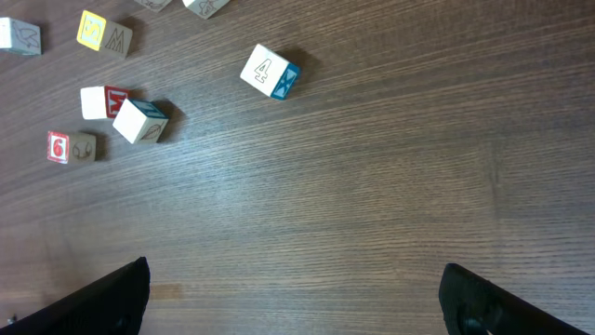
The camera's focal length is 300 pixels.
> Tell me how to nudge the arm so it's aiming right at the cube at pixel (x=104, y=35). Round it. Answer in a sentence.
The horizontal and vertical correction to target the cube at pixel (x=104, y=35) is 18 cm left and 7 cm up.
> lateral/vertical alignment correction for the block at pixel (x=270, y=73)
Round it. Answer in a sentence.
The lateral and vertical move bringing the gripper in line with the block at pixel (x=270, y=73) is 2 cm left and 4 cm up.
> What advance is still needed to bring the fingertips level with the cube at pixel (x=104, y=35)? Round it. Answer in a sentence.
In the gripper's forward direction, the gap from the tips to the cube at pixel (x=104, y=35) measures 23 cm.
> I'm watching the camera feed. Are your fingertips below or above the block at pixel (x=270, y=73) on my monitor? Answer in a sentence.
The fingertips appear below the block at pixel (x=270, y=73) in the shot.
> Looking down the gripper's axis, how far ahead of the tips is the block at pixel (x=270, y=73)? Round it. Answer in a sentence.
Along the gripper's pointing direction, the block at pixel (x=270, y=73) lies ahead of the fingertips by 17 cm.
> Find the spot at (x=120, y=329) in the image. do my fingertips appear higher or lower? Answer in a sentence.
The fingertips are higher in the image.
